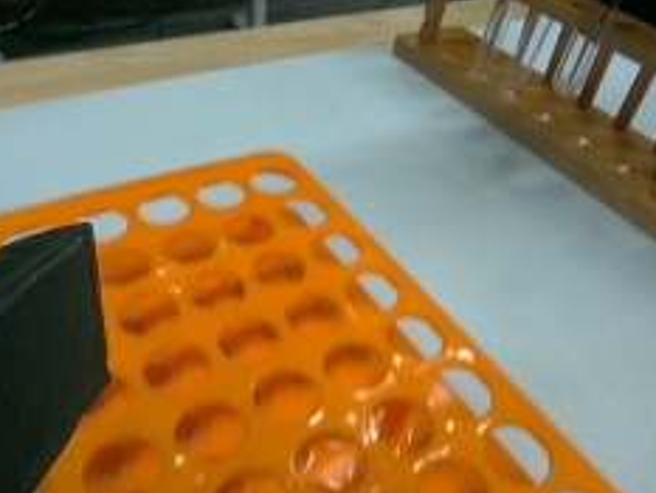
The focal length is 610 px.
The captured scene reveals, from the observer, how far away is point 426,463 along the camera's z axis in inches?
6.23

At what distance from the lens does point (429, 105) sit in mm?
406

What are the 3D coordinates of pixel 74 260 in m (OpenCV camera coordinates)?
(-0.033, 0.002, 0.081)

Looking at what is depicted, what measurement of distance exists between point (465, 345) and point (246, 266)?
0.075 m

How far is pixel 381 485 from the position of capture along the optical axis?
0.152 metres

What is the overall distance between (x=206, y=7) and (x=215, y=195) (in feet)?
6.515

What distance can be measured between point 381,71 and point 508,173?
0.442 ft

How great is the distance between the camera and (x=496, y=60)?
0.439 meters

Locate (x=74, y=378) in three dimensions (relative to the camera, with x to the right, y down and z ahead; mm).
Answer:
(-34, 17, 82)

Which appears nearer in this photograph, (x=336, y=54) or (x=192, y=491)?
(x=192, y=491)

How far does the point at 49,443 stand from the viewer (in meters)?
0.077

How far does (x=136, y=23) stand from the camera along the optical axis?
186.9cm

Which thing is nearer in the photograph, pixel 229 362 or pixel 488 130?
pixel 229 362

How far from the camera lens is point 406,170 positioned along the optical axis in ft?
1.133

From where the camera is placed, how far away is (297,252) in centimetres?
21.2

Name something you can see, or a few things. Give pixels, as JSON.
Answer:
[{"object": "wooden rack", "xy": [592, 100]}]

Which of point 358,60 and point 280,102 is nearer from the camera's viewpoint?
point 280,102

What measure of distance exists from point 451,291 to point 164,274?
134 millimetres
